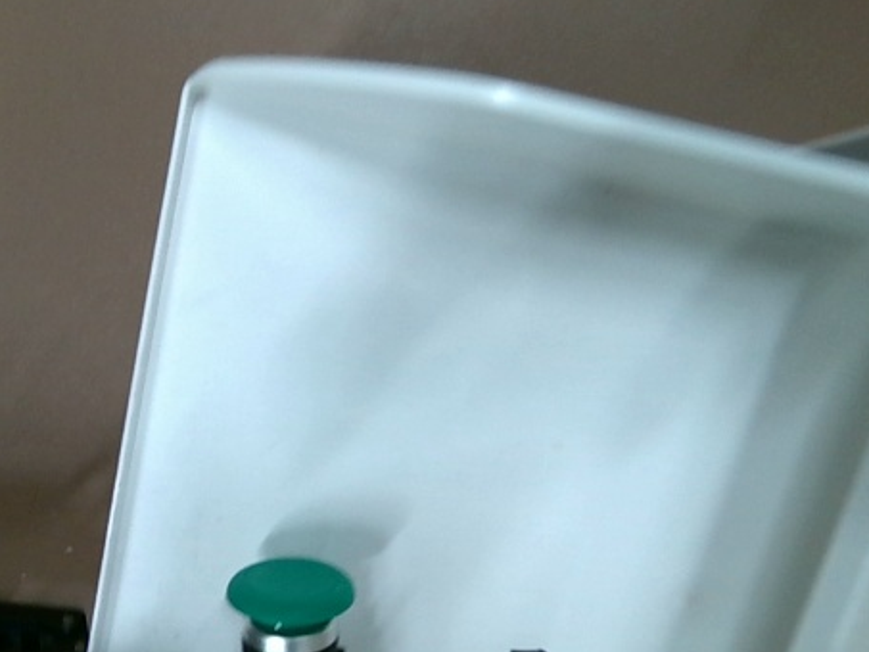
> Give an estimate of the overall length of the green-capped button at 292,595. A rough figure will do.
0.04m
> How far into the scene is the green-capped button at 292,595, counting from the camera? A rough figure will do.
0.22m
